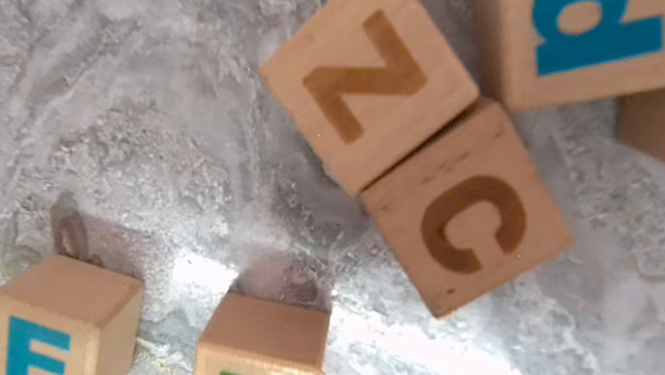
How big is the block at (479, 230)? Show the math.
True size ~ 3.0 cm
Endpoints: (427, 145), (510, 280)
Apparent size = sqrt((510 - 427)**2 + (280 - 145)**2) = 158 px
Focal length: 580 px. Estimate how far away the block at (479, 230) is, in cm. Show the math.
Depth = focal length * true size / apparent size = 580 * 3.0 / 158 = 11.0 cm
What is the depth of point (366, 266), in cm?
14.9
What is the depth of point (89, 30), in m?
0.14
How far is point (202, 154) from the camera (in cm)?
14.8
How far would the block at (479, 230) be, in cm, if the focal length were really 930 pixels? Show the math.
Depth = focal length * true size / apparent size = 930 * 3.0 / 158 = 17.7 cm
